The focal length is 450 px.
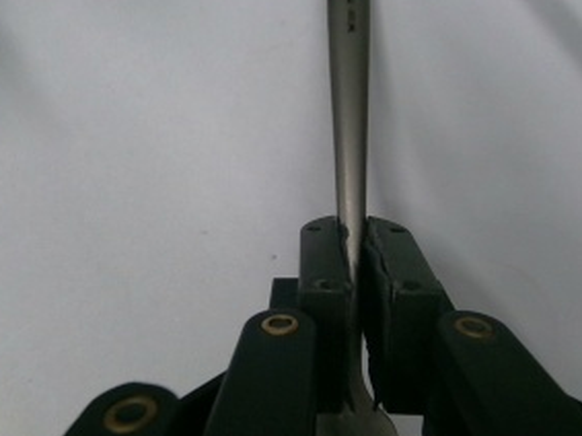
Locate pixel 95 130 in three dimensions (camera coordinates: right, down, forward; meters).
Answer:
(-0.061, -0.027, 0.142)

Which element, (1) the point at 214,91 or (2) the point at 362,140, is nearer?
(2) the point at 362,140

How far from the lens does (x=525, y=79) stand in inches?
5.03

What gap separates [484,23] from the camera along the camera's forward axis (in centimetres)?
13.2

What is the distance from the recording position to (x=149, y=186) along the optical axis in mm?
137

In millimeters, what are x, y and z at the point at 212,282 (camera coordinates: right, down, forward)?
(-22, 19, 130)

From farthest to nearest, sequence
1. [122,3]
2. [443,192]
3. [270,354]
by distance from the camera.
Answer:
1. [122,3]
2. [443,192]
3. [270,354]

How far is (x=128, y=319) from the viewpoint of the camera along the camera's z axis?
131 mm

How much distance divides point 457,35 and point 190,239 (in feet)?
0.329

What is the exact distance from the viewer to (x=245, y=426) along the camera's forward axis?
0.048m

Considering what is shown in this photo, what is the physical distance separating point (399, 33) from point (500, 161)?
4.9 cm

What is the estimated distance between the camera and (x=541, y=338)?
11.7 cm

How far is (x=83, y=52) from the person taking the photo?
0.481ft

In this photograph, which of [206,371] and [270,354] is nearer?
[270,354]

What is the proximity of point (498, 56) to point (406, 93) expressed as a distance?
2.9 centimetres

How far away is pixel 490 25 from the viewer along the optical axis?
13.1 cm

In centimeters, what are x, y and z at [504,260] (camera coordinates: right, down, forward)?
(5.9, 1.2, 12.1)

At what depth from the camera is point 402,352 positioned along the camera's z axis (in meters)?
0.071

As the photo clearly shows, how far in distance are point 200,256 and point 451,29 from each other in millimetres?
101

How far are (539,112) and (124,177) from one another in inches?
4.90

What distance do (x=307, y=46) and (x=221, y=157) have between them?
1.71 inches

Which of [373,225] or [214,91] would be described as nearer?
[373,225]

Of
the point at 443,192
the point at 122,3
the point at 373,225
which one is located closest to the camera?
the point at 373,225
